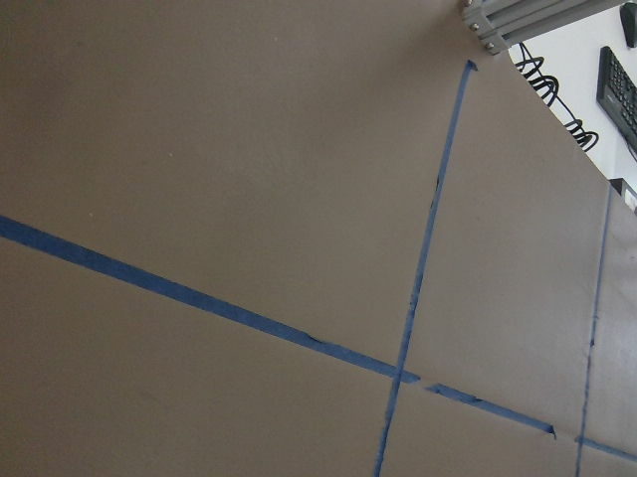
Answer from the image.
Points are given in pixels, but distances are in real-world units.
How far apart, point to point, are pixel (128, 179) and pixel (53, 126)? Approx. 4.7 cm
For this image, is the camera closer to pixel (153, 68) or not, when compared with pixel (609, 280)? Yes
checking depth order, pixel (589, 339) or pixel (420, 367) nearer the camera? Pixel (420, 367)
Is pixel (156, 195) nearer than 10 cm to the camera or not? No
